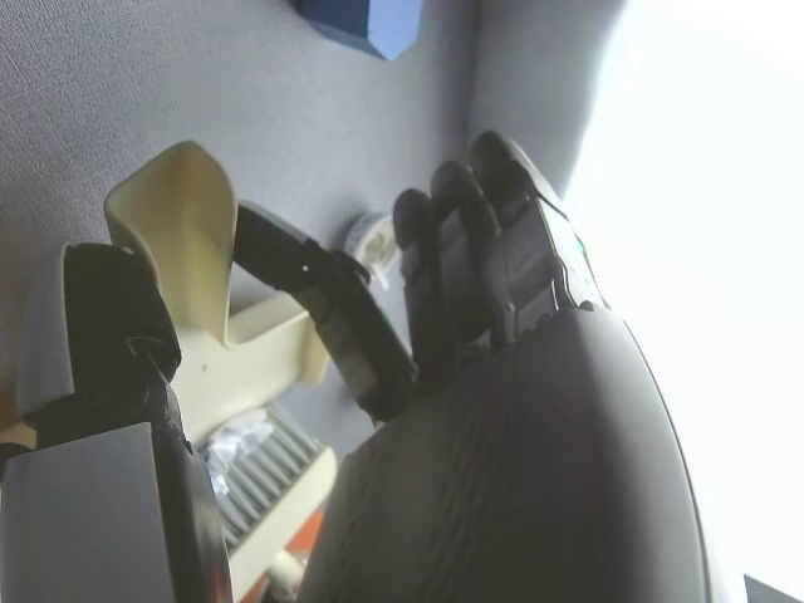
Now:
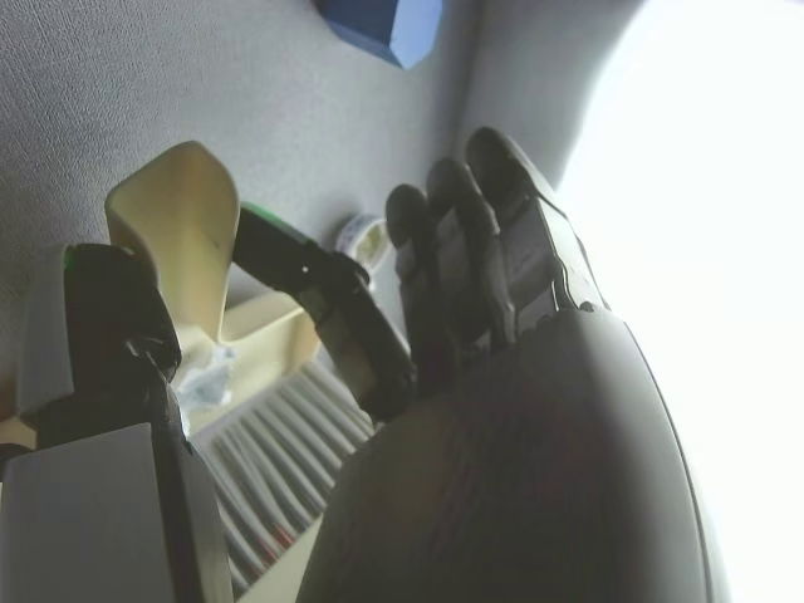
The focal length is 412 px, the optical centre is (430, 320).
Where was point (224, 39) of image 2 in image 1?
[203, 49]
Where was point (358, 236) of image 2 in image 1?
[365, 236]
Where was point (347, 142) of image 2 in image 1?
[346, 142]
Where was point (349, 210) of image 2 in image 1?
[355, 210]
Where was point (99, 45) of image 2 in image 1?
[79, 66]
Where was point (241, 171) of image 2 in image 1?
[237, 178]
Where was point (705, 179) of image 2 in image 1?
[732, 150]
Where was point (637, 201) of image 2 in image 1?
[660, 180]
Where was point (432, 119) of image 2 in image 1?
[438, 112]
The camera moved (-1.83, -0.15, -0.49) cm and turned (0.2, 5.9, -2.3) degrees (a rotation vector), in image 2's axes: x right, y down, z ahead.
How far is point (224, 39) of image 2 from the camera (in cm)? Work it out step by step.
In image 1: (203, 49)
Lens distortion: small
Without the rotation = (203, 49) rotated by (-0.2, -5.9, 2.3) degrees = (157, 23)
Parallax in x = 157 - 224 = -67 px
Pixels from centre = 157 - 430 = -273 px
Depth = (focal length · move right - pixels from centre · move ahead) / parallax = (412 · (-1.83) - (-273) · (-0.49)) / (-67) = (-753.96 - 133.77) / (-67) = -887.73 / (-67) = 13.2 cm
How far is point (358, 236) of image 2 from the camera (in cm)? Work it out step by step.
In image 1: (365, 236)
Lens distortion: small
Without the rotation = (365, 236) rotated by (-0.2, -5.9, 2.3) degrees = (324, 232)
Parallax in x = 324 - 358 = -34 px
Pixels from centre = 324 - 430 = -106 px
Depth = (focal length · move right - pixels from centre · move ahead) / parallax = (412 · (-1.83) - (-106) · (-0.49)) / (-34) = (-753.96 - 51.94) / (-34) = -805.9 / (-34) = 23.7 cm
